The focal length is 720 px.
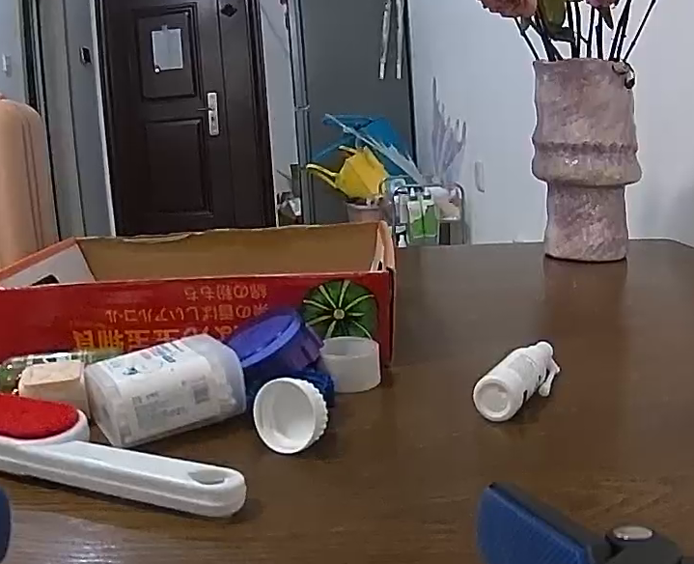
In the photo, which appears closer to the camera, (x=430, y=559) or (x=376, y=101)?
(x=430, y=559)

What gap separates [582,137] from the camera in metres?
0.796

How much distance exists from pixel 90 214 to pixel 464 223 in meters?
3.051

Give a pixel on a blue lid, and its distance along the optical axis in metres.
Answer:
(274, 340), 0.444 metres

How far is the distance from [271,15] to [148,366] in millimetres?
4925

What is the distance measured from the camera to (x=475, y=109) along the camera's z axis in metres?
2.232

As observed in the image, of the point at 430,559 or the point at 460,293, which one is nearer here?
the point at 430,559

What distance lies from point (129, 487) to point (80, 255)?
44.7 cm

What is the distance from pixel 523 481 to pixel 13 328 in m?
0.390

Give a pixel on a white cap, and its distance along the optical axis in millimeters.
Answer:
(289, 413), 387 millimeters

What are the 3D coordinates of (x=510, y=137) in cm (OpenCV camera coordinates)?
(44.5, -38.8, 188.0)

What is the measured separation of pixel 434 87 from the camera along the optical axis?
2.806 metres

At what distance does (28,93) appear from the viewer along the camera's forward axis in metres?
3.715

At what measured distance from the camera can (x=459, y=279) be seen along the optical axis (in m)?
0.763

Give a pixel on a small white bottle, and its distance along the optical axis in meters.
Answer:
(515,380), 0.413 meters

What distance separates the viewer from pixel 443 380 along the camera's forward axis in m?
0.484

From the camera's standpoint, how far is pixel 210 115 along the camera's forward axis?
5021 mm

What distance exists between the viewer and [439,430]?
16.04 inches

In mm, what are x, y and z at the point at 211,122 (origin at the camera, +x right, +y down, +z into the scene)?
(-954, -1159, 5030)

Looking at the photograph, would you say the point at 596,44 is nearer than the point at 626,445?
No
